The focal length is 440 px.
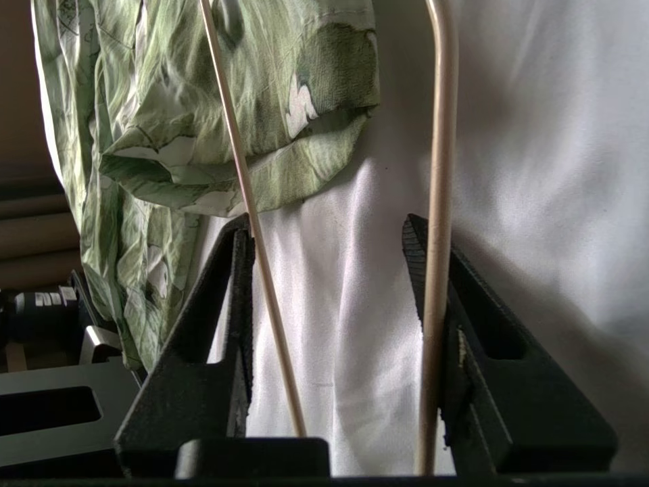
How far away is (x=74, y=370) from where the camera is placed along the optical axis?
0.515 m

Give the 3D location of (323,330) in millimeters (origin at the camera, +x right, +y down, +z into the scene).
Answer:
(-1, 33, 164)

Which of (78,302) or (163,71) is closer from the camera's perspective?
(163,71)

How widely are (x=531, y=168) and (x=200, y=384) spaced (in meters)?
0.077

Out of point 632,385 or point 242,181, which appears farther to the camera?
point 242,181

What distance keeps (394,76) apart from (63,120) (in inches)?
20.86

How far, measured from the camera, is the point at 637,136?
7.5 cm

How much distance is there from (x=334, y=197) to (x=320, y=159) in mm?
14

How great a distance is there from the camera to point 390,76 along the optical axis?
0.376ft

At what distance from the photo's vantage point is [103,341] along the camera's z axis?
594 mm

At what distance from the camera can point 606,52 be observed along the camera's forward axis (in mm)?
76

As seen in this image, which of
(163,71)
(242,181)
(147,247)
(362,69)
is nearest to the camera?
(362,69)

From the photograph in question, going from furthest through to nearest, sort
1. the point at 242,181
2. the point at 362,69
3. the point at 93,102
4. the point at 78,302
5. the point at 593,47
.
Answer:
1. the point at 78,302
2. the point at 93,102
3. the point at 242,181
4. the point at 362,69
5. the point at 593,47

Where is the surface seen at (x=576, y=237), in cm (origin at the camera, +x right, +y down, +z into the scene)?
(4.8, -0.1, 8.6)

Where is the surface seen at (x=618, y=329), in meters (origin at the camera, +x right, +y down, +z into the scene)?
(0.054, 0.016, 0.083)

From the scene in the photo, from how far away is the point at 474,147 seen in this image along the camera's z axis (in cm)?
10.0

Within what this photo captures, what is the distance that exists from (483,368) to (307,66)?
0.087 m

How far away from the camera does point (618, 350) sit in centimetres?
8.3

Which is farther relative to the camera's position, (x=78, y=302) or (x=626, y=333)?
(x=78, y=302)

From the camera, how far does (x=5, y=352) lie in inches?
27.24

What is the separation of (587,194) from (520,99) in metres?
0.023

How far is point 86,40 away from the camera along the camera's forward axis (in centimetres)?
37.3

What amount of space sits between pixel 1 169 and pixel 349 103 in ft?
5.246
